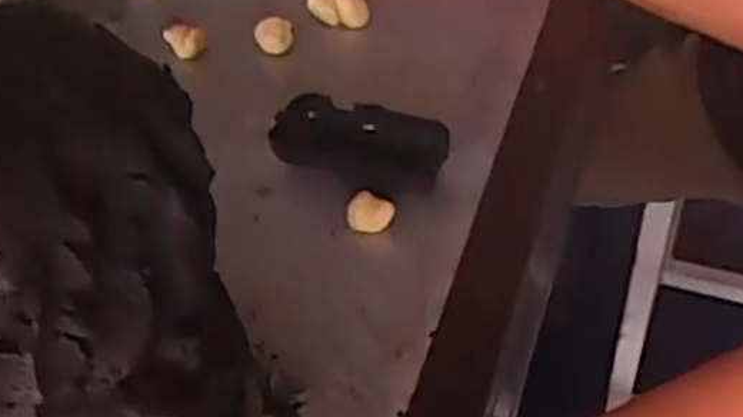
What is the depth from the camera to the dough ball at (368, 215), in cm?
59.1
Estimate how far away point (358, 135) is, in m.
0.606
